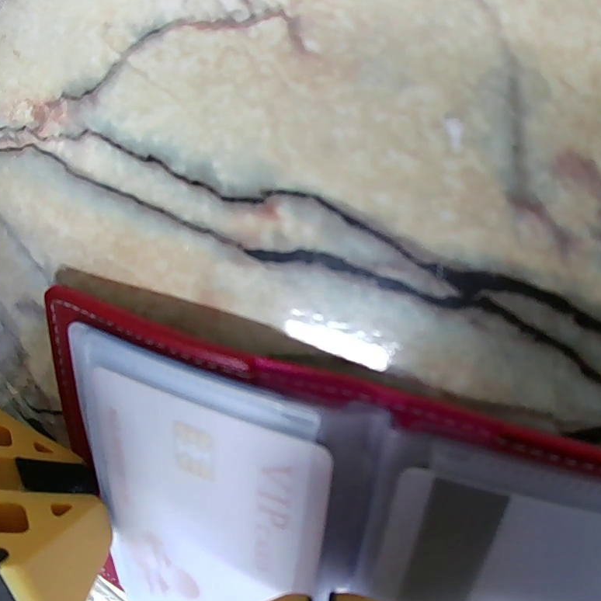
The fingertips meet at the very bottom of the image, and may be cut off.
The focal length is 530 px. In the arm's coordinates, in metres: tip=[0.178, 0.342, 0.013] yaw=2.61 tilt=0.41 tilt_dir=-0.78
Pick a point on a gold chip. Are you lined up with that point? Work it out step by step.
Gold chip: at (192, 449)
Spot straight below the gripper: (339, 568)
Error right in the picture ≈ -0.031 m
Error up in the picture ≈ 0.020 m
Picture right, in the arm's axes = (cos(yaw), sin(yaw)) = (cos(2.61), sin(2.61)) = (-0.862, 0.507)
Picture up, in the arm's axes = (-sin(yaw), cos(yaw)) = (-0.507, -0.862)
Move = error right * picture right + error up * picture up = -0.031 * (-0.862, 0.507) + 0.020 * (-0.507, -0.862) = (0.017, -0.033) m
New position = tip + move = (0.178, 0.342) + (0.017, -0.033) = (0.195, 0.309) m
Distance to move = sqrt(0.017^2 + (-0.033)^2) = 0.037 m
Lined up (within 0.02 m)? 0.037 >= 0.02, so no
